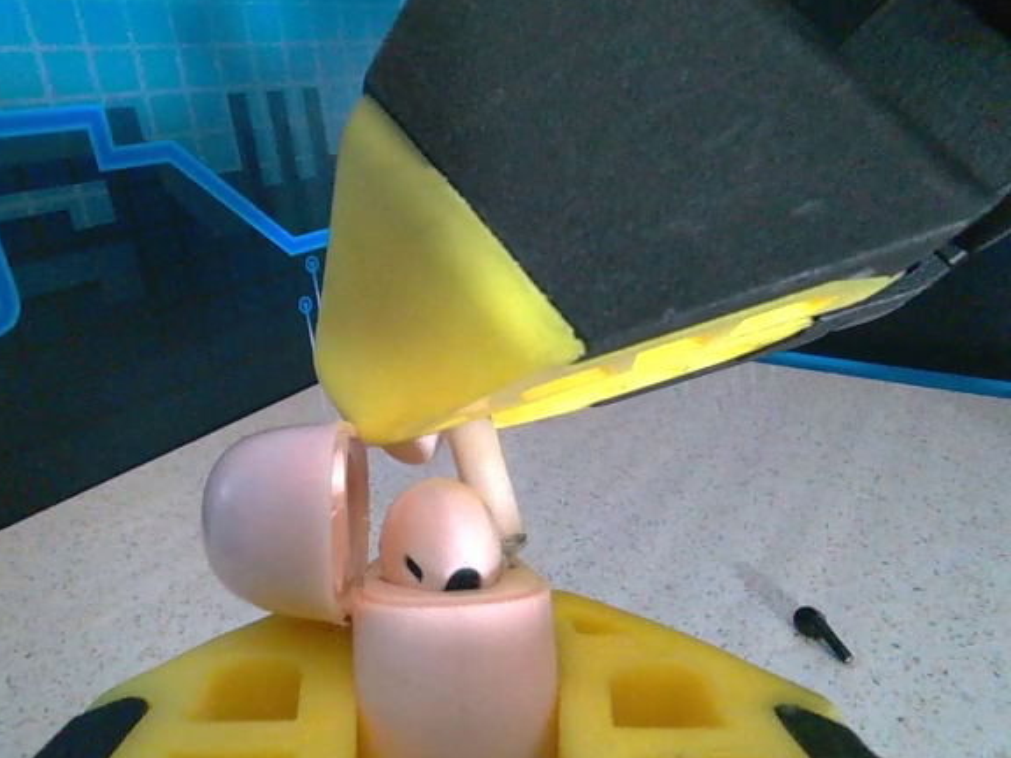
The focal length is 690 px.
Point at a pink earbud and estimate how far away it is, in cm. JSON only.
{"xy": [439, 541], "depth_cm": 6.4}
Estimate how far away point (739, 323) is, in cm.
7.0
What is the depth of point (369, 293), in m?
0.07
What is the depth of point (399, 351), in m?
0.07
